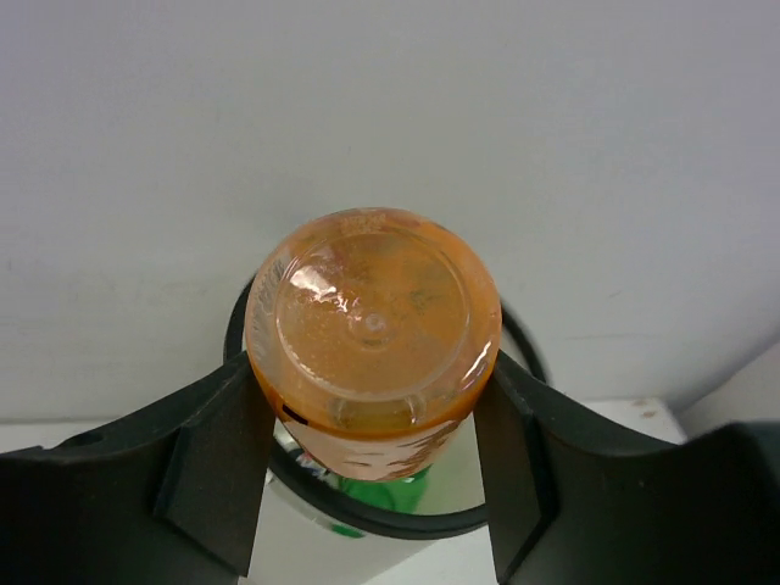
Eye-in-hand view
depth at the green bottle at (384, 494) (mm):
214
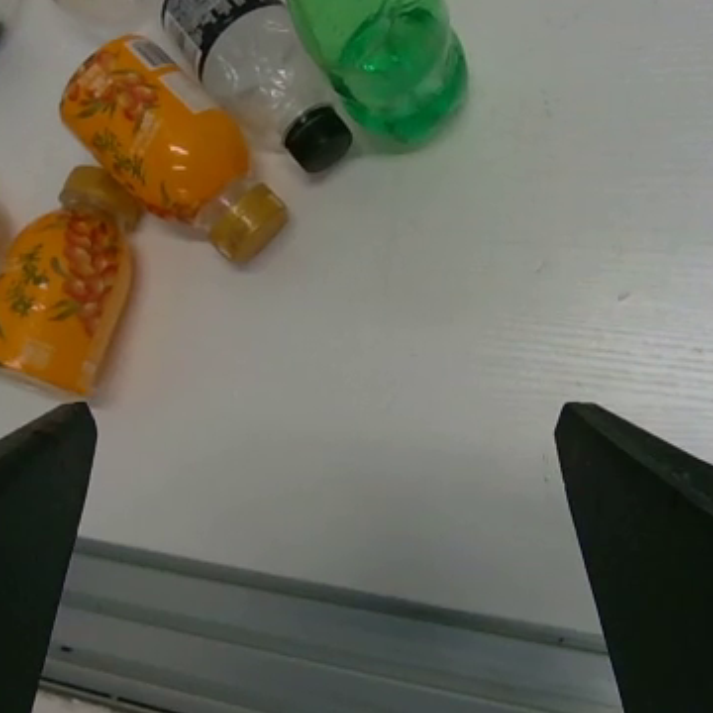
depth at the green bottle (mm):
283
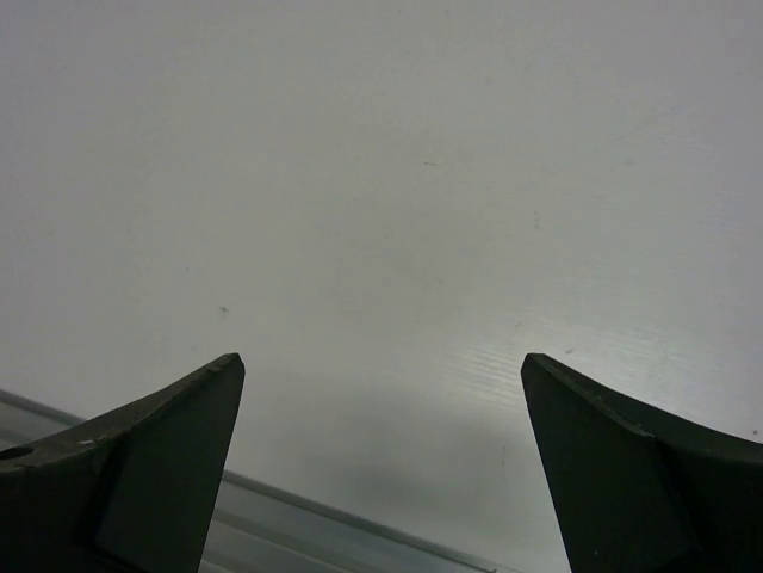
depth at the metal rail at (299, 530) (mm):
330
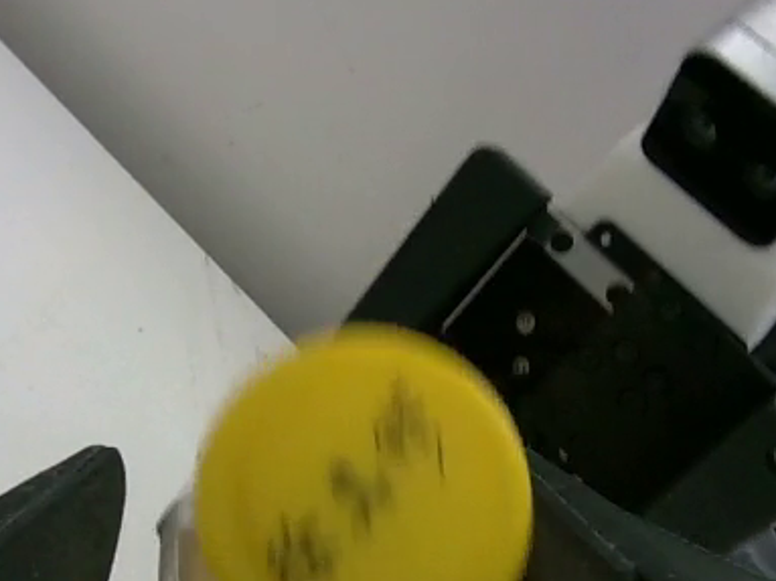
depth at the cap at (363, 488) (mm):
97
